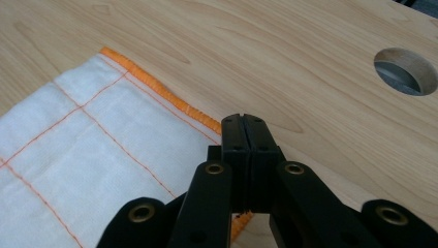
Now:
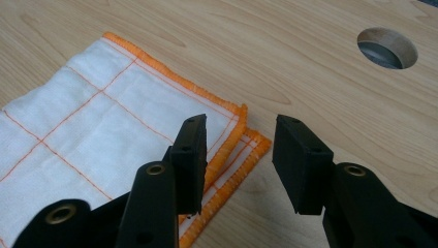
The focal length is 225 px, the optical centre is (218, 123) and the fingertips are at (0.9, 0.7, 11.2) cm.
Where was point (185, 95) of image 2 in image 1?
[175, 117]
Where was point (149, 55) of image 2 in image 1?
[142, 69]
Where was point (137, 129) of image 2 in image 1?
[115, 156]
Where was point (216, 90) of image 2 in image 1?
[218, 113]
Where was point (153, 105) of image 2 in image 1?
[136, 127]
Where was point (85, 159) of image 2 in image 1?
[52, 187]
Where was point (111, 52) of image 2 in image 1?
[100, 65]
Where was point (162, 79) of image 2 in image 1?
[152, 96]
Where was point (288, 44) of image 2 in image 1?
[300, 64]
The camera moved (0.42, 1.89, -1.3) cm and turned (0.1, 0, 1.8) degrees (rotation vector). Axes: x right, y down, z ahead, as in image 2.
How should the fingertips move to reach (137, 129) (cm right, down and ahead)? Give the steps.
In image 1: (115, 156)
Lens distortion: small
With the camera's turn undone = (115, 156) rotated by (-0.1, 0, -1.8) degrees = (116, 160)
Shift in y = 160 - 129 = 31 px
Pixels from centre = 160 - 123 = 37 px
Depth = (focal length × move down - pixels from centre × move ahead) / shift = (225 × 1.89 - 37 × (-1.3)) / 31 = (425.25 - (-48.1)) / 31 = 473.35 / 31 = 15.3 cm
Right of the camera = (x - centre x) × depth / focal length = (137 - 218) × 15.3 / 225 = -5.5 cm
Down from the camera = (y - centre y) × depth / focal length = (129 - 123) × 15.3 / 225 = 0.4 cm
Offset = (right, down, depth) - fingertips = (-5.5, 0.4, 15.3) - (0.9, 0.7, 11.2) = (-6.4, -0.3, 4.1) cm
Is that point where the fingertips would close? no
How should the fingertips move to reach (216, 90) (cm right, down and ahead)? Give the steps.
In image 1: (218, 113)
Lens distortion: small
With the camera's turn undone = (218, 113) rotated by (-0.1, 0, -1.8) degrees = (218, 113)
Shift in y = 113 - 90 = 23 px
Pixels from centre = 113 - 123 = -10 px
Depth = (focal length × move down - pixels from centre × move ahead) / shift = (225 × 1.89 - (-10) × (-1.3)) / 23 = (425.25 - 13) / 23 = 412.25 / 23 = 17.9 cm
Right of the camera = (x - centre x) × depth / focal length = (216 - 218) × 17.9 / 225 = -0.2 cm
Down from the camera = (y - centre y) × depth / focal length = (90 - 123) × 17.9 / 225 = -2.6 cm
Offset = (right, down, depth) - fingertips = (-0.2, -2.6, 17.9) - (0.9, 0.7, 11.2) = (-1.1, -3.3, 6.7) cm
Is that point where the fingertips would close? no
